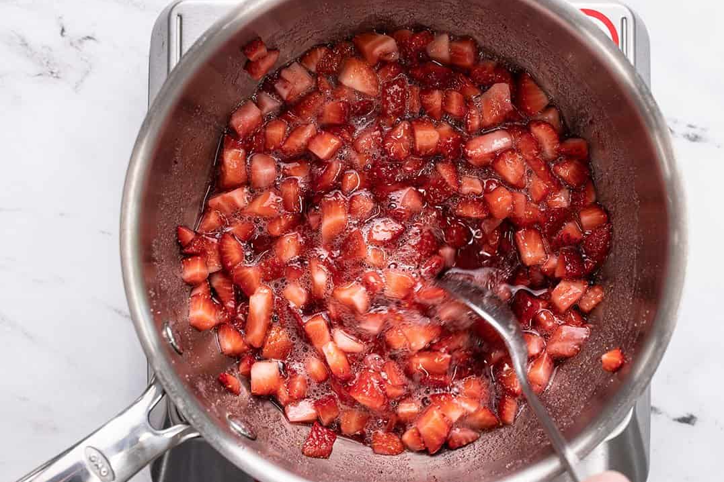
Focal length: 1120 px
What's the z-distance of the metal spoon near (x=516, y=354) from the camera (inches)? Approx. 17.3 inches.
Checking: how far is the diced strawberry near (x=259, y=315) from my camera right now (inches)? Approx. 17.6 inches.
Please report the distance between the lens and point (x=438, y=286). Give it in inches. Approx. 18.0 inches.
